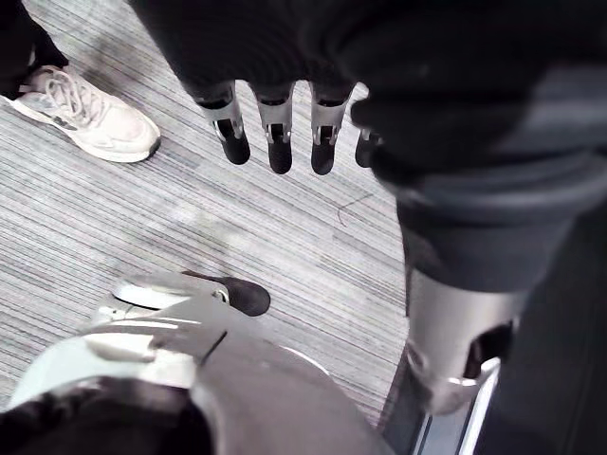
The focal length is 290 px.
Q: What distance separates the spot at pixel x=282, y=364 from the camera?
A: It's 16.4 cm away.
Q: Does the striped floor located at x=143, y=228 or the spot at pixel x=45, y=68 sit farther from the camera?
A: Looks like the striped floor located at x=143, y=228.
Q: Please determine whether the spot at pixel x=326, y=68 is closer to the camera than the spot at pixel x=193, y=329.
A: yep
